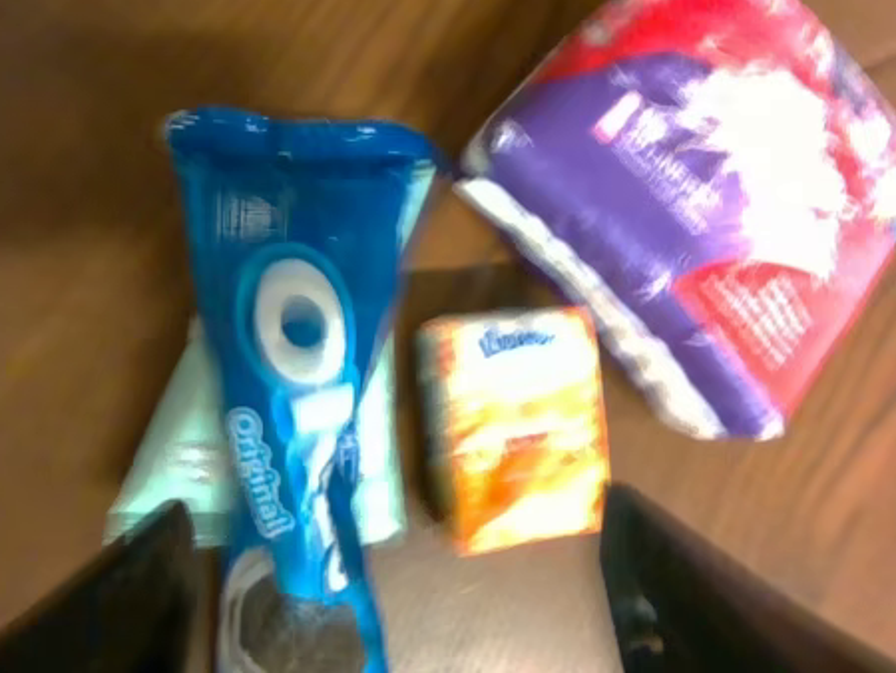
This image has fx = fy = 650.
**Question:** Quick one: gripper-relative move to the package at (703, 174), all three components?
A. right: 97 mm / down: 28 mm / forward: 125 mm B. right: 97 mm / up: 28 mm / forward: 125 mm C. left: 97 mm / down: 28 mm / forward: 125 mm D. left: 97 mm / up: 28 mm / forward: 125 mm
**Answer:** B

**Question:** Does the TCP fall short of the blue packet at (301, 188) after 110 mm along its heading?
A. Yes B. No
**Answer:** B

**Question:** Camera frame question: should the TCP go up or down to point at the blue packet at (301, 188)?
A. down B. up
**Answer:** B

**Question:** How far left or right should I steer the arm to line up with the blue packet at (301, 188)?
A. left: 20 mm B. right: 20 mm
**Answer:** A

